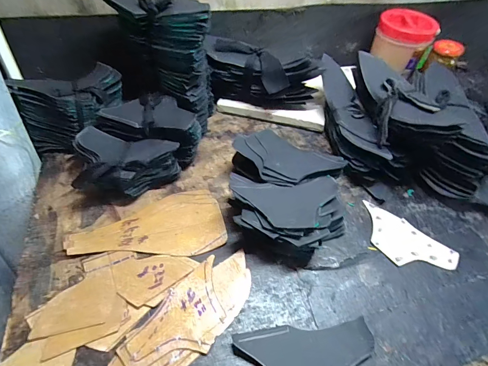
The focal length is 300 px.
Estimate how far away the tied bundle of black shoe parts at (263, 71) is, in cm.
58.8
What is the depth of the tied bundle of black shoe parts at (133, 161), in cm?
46.6
